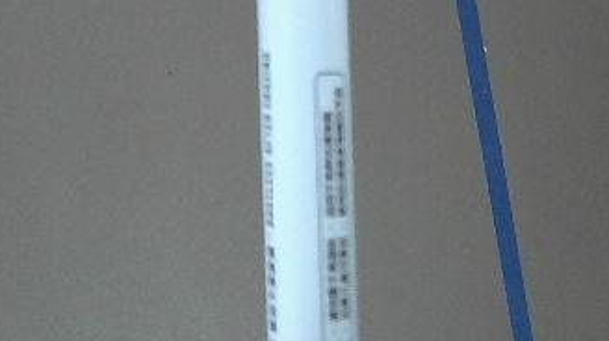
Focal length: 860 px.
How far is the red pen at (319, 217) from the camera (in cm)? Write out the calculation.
True size ≈ 1.4 cm
Edges: (264, 219), (353, 216)
Size in the image = √((353 − 264)² + (219 − 216)²) = 89 px
Distance from the camera = focal length × true size / size in the image = 860 × 1.4 / 89 = 13.5 cm
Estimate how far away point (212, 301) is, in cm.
51.9
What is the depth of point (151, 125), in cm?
51.4
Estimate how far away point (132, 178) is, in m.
0.52
